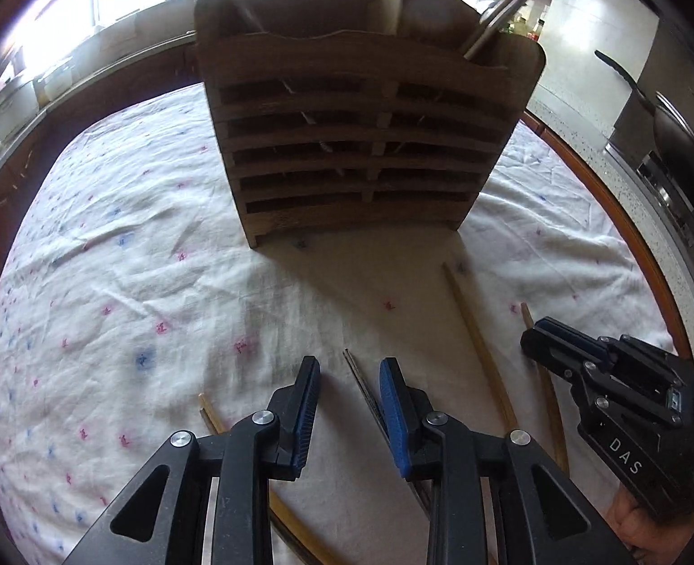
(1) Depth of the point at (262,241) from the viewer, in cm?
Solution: Somewhere near 14.7 centimetres.
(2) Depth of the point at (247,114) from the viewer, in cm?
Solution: Somewhere near 7.6 centimetres.
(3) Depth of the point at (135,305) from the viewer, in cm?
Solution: Somewhere near 12.0 centimetres.
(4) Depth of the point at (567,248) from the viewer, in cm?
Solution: Somewhere near 17.3 centimetres.
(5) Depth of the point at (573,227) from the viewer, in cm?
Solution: Somewhere near 19.0 centimetres.
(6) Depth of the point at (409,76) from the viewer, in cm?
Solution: Somewhere near 7.4 centimetres.
